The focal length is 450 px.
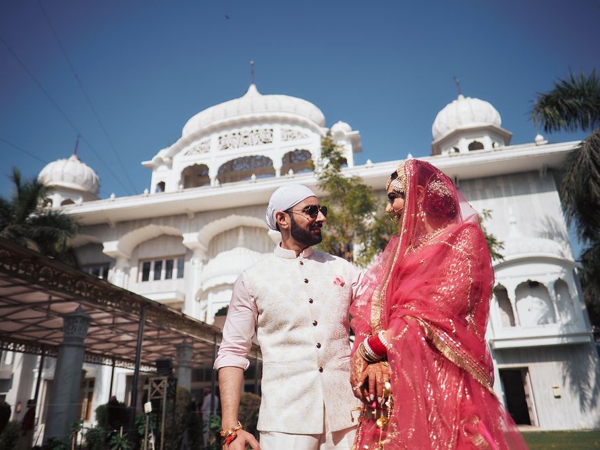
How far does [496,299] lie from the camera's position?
15.1m

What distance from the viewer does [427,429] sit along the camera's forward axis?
153 cm

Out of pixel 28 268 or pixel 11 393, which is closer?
pixel 28 268

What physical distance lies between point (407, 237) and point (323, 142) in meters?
9.62

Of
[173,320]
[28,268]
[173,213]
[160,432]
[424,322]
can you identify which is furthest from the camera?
[173,213]

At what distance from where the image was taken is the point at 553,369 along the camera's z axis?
46.3ft

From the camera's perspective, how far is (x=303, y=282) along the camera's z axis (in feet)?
6.32

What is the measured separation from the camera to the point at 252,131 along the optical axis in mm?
19359

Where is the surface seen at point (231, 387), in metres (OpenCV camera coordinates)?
(-0.27, 0.64, 1.80)

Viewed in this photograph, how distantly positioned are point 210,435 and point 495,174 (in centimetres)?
1309

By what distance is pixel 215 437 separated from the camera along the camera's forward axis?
8.65 metres

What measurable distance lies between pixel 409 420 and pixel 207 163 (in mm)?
18404

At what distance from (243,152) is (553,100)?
458 inches

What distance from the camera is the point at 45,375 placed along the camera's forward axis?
1862 centimetres

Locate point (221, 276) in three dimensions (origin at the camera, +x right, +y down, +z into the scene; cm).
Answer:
(-281, 186, 1634)

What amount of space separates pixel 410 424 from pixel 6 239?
5.18 meters

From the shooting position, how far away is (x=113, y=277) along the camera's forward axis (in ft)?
60.1

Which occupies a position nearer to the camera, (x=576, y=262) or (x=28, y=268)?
(x=28, y=268)

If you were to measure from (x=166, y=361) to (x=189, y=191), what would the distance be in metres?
10.7

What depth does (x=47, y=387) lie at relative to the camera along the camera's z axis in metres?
19.4

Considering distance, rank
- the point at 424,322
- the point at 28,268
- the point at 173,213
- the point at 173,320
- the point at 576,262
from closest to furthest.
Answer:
1. the point at 424,322
2. the point at 28,268
3. the point at 173,320
4. the point at 576,262
5. the point at 173,213

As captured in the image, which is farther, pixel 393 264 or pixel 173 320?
pixel 173 320

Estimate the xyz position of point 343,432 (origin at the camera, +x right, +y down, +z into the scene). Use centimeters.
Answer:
(16, 79, 173)
